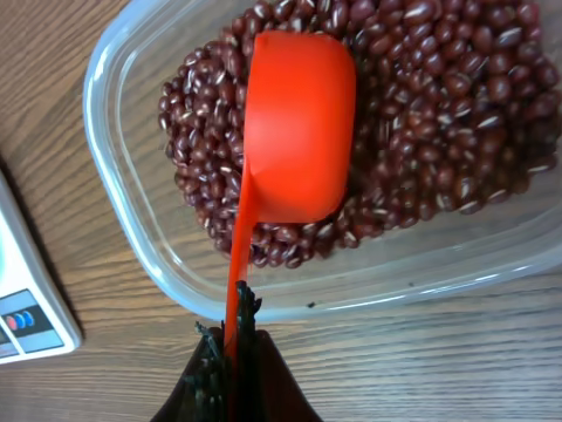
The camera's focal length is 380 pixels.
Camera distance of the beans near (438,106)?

122 millimeters.

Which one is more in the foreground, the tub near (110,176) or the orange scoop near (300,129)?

The orange scoop.

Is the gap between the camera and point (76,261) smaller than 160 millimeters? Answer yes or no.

No.

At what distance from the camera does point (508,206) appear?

161 millimeters.

